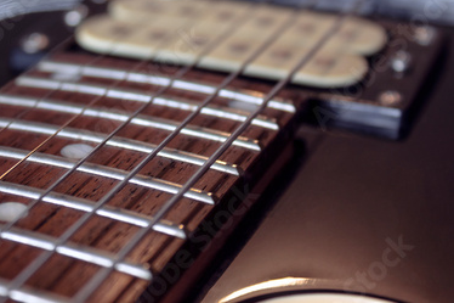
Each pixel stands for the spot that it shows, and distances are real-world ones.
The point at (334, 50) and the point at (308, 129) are 2.5 centimeters apart.
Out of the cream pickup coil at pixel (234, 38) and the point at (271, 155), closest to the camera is the point at (271, 155).
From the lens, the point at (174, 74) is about 22.8 centimeters away.
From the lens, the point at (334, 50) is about 23.5 centimeters away.
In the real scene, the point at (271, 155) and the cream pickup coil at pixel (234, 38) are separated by 4.6 centimeters, point to point.
